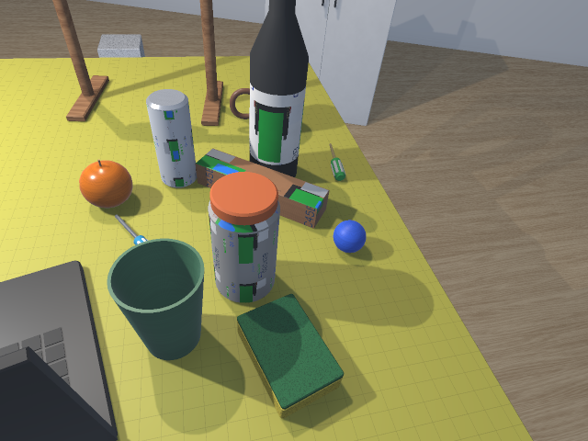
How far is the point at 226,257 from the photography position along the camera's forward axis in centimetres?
39.3

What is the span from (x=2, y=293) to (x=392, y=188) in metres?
1.74

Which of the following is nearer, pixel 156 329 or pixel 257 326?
pixel 156 329

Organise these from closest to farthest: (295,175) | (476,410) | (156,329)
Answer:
(156,329), (476,410), (295,175)

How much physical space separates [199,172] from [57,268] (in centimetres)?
22.3

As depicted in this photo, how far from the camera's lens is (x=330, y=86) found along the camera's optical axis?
7.244 ft

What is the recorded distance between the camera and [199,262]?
35.1cm

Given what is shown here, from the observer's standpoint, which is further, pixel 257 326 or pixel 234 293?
pixel 234 293

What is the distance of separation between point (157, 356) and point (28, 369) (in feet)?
0.71

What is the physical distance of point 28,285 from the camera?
430 millimetres

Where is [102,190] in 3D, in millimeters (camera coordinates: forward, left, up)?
(501, 246, 38)

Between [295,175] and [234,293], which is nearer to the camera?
[234,293]

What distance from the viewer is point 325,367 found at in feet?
1.22

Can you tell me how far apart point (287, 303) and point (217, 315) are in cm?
8.2

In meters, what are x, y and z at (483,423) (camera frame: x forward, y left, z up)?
(0.377, -0.183, -0.196)

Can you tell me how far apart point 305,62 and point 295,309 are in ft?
0.99

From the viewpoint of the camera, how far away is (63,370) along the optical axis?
36.7cm

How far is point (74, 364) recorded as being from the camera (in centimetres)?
37.3

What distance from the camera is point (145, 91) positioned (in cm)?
78.1

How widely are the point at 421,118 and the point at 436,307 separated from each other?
88.17 inches

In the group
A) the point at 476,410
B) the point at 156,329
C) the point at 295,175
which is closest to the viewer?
the point at 156,329

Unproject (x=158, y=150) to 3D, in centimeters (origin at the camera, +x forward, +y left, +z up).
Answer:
(53.8, 18.7, 9.7)

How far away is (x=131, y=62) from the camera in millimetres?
870
